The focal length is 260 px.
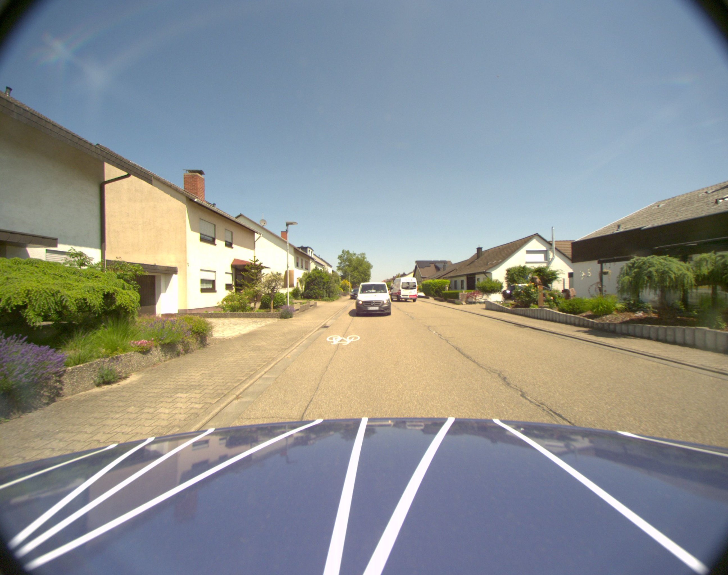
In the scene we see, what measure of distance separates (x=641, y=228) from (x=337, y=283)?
2589cm

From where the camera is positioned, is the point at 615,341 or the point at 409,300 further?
the point at 409,300

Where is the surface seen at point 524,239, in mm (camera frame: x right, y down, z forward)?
(17526, -5561, 28154)

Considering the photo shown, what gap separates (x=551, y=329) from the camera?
9709 millimetres

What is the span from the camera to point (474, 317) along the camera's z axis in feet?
45.4

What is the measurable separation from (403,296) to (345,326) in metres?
15.4

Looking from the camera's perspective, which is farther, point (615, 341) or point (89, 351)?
point (615, 341)

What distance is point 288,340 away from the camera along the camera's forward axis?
8.06 m

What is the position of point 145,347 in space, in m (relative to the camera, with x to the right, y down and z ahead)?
(-4.28, 1.11, 4.96)

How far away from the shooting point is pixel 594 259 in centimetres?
1483

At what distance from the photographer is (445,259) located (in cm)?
7760

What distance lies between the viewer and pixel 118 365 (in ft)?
14.1

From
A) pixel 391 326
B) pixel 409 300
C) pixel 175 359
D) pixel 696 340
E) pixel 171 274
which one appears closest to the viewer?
pixel 175 359

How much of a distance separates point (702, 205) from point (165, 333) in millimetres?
20722

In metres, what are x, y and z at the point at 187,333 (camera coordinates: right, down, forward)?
(-3.93, 0.96, 5.65)

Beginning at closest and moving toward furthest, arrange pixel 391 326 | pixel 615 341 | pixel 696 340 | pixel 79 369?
1. pixel 79 369
2. pixel 696 340
3. pixel 615 341
4. pixel 391 326

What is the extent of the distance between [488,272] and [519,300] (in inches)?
422

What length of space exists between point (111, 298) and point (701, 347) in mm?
12788

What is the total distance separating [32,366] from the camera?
3062 millimetres

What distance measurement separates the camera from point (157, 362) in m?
5.04

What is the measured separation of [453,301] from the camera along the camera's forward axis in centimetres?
2397

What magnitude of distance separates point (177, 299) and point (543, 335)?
53.0ft

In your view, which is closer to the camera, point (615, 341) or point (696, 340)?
point (696, 340)
